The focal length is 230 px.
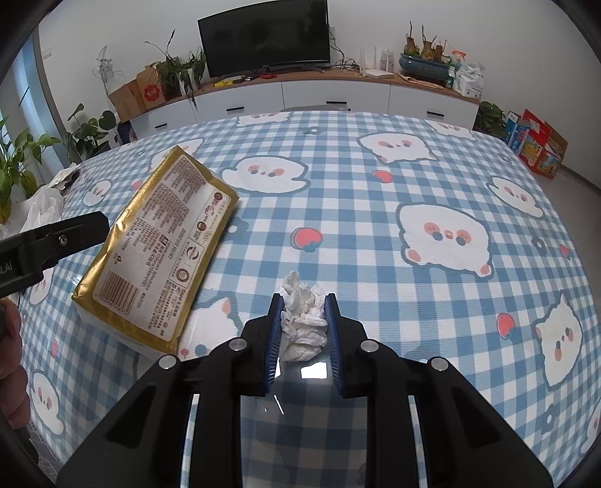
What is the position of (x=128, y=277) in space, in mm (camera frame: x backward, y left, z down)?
(-124, 123, 23)

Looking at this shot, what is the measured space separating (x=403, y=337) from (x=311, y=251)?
0.096m

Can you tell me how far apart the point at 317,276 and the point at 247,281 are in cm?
5.3

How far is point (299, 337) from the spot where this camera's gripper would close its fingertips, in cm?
1.8

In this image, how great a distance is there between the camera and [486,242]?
0.177m

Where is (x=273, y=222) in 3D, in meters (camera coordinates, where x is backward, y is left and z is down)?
(-0.205, 0.029, -0.020)

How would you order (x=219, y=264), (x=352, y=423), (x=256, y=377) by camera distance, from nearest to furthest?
(x=256, y=377) → (x=352, y=423) → (x=219, y=264)

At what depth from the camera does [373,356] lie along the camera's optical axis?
0.234 ft

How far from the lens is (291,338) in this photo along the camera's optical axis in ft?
0.405

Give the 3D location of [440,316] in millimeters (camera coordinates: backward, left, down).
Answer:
(-142, -97, 52)

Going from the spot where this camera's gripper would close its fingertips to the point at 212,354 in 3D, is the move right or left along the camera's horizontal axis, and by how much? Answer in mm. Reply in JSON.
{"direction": "left", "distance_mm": 35}

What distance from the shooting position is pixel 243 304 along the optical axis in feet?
0.525

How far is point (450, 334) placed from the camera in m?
0.133

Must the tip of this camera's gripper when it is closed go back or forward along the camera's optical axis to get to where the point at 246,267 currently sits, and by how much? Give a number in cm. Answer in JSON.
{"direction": "forward", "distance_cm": 4.9}

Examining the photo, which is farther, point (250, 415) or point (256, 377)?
point (250, 415)

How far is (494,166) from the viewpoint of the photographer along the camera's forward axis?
10.09 inches

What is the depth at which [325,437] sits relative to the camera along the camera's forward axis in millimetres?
103

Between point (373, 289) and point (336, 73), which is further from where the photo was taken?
point (336, 73)

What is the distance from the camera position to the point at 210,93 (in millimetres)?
1027

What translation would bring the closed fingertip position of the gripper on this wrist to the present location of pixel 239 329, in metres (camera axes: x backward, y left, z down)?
(-0.019, 0.047, 0.022)

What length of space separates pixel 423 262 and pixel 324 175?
0.136 meters

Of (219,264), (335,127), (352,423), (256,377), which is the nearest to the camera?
(256,377)

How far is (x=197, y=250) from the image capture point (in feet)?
0.567

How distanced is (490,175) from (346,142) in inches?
8.52

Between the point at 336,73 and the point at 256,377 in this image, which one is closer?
the point at 256,377

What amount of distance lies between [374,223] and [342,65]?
133.7cm

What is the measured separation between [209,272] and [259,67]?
1361mm
